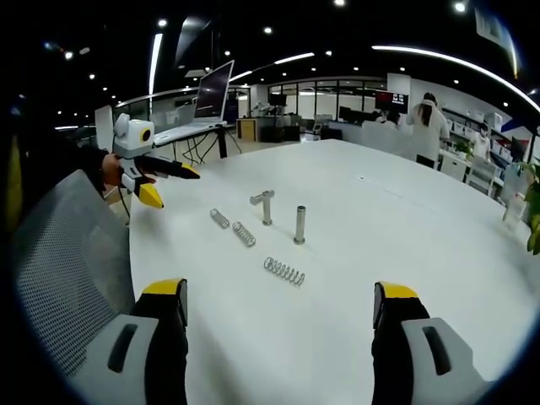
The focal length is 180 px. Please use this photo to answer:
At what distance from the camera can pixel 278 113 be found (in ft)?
14.893

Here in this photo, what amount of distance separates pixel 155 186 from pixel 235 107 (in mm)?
6109

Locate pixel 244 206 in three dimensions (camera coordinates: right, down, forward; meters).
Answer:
(-0.064, 0.000, 0.355)

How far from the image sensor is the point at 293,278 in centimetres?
20.3

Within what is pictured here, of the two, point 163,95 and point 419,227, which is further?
point 163,95

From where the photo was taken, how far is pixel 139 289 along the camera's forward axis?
0.552ft

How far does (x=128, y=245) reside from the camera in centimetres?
25.0

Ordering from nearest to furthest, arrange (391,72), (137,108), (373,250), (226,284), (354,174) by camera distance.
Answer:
(226,284)
(373,250)
(354,174)
(391,72)
(137,108)

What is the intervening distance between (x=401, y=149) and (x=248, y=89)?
5.979 meters

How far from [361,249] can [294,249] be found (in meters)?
0.101

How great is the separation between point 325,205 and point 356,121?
511.6cm

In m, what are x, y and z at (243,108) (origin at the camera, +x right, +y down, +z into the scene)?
(-1.159, -3.451, 5.579)

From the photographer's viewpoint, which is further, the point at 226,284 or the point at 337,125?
the point at 337,125

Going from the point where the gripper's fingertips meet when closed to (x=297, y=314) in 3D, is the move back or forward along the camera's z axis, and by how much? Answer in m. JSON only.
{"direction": "forward", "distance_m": 0.035}

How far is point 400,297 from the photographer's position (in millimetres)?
60

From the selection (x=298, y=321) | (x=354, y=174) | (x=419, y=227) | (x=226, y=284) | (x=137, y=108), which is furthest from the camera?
(x=137, y=108)

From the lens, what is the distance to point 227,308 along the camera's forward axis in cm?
16.6

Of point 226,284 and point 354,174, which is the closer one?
point 226,284

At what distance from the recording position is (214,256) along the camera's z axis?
0.236m

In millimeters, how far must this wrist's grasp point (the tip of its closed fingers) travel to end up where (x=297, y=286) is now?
77

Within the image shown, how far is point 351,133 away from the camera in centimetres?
403.7

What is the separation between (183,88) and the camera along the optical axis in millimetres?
4311

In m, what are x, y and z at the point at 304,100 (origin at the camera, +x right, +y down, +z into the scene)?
(0.962, -3.631, 5.359)

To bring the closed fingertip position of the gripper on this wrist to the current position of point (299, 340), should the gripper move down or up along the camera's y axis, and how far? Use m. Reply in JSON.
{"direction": "down", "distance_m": 0.066}

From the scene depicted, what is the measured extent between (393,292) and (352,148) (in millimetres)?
990

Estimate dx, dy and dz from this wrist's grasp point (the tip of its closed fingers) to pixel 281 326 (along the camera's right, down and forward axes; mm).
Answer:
(1, 58, 23)

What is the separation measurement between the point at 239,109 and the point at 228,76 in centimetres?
598.9
